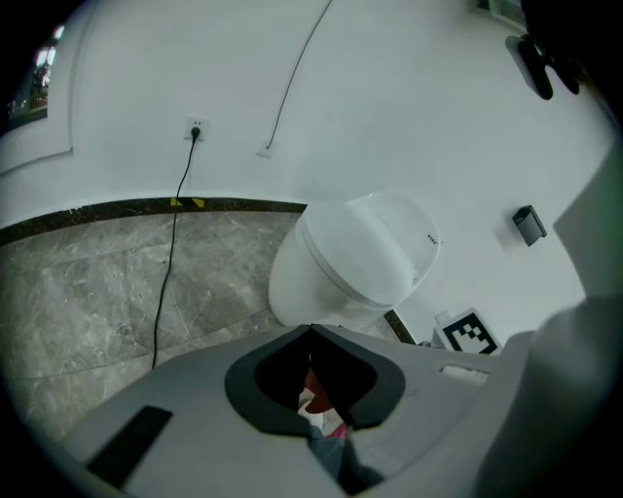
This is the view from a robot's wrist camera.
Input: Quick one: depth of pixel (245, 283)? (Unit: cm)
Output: Around 58.6 centimeters
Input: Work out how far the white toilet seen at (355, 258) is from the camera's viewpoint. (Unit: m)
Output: Around 0.309 meters
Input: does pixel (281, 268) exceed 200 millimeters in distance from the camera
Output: Yes
